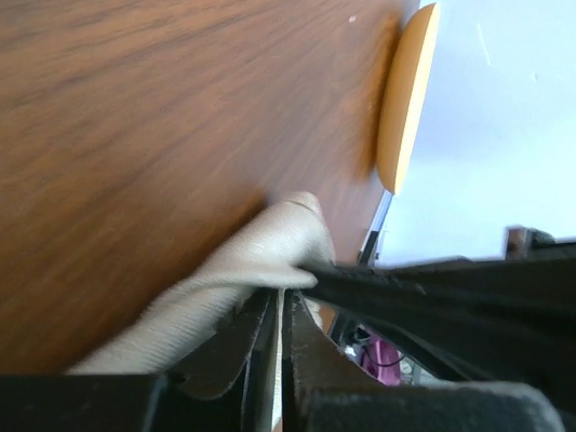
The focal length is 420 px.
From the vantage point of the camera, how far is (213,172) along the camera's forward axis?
0.119 m

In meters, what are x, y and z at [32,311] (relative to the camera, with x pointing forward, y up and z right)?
(0.071, -0.016, -0.042)

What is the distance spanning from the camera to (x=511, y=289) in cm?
11.7

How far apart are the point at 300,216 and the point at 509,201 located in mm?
636

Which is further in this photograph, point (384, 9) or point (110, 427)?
point (384, 9)

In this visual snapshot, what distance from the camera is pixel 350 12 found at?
0.220m

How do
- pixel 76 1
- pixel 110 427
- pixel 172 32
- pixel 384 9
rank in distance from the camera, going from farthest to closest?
pixel 384 9 > pixel 172 32 > pixel 76 1 > pixel 110 427

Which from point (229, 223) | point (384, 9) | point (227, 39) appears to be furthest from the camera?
point (384, 9)

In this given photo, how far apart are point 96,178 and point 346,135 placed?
8.75 inches

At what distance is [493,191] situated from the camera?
680 mm

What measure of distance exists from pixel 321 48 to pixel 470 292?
0.402ft

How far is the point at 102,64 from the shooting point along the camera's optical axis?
73 mm

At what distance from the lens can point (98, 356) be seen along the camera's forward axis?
0.278 feet

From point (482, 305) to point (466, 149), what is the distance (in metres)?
0.599

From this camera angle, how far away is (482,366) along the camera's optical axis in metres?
0.116

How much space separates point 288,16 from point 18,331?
0.123 metres

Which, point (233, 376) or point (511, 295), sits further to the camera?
point (511, 295)

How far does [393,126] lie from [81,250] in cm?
33.9

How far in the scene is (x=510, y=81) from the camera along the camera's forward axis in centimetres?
58.3

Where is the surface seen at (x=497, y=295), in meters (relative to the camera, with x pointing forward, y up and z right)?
(0.119, -0.023, 0.061)

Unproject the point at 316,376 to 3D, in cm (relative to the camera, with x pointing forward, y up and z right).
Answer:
(7.3, -2.8, 0.5)

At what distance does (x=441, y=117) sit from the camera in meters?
0.647

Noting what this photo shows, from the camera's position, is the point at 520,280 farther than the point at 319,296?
No
